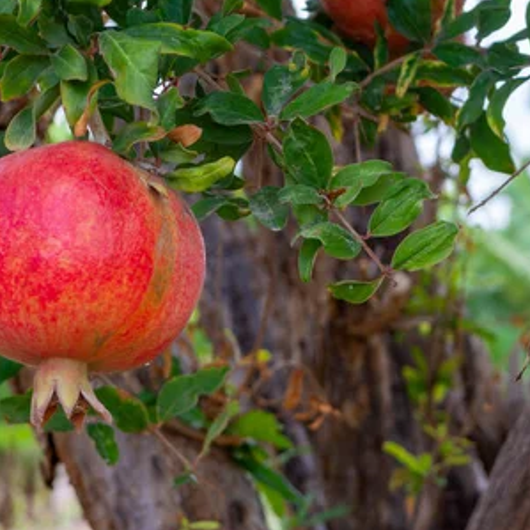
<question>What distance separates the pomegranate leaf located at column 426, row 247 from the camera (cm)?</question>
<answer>About 66.6 cm.</answer>
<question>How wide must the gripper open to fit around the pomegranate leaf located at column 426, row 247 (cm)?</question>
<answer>About 1.3 cm.</answer>
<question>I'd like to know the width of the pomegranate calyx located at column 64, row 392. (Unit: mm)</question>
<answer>About 31 mm.</answer>
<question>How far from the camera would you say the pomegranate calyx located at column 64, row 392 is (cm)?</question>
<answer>About 64.7 cm.</answer>
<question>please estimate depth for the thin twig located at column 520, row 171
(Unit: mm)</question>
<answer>About 690 mm.</answer>
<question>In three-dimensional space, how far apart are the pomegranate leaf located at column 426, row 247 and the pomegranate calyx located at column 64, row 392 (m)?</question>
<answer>About 0.150 m.</answer>
